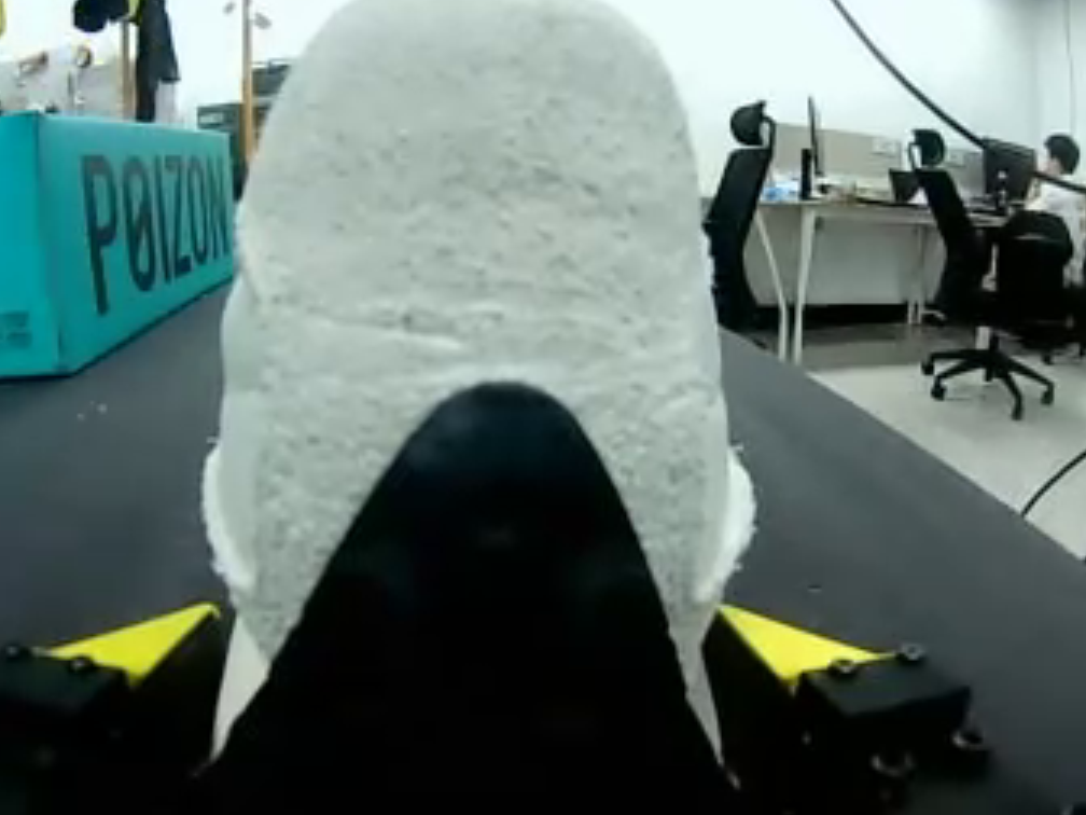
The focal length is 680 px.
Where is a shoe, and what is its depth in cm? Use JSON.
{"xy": [473, 273], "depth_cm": 6.9}
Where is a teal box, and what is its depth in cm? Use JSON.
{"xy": [24, 244], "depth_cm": 33.0}
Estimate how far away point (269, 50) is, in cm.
283.1
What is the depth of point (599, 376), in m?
0.07
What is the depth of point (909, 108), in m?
2.94
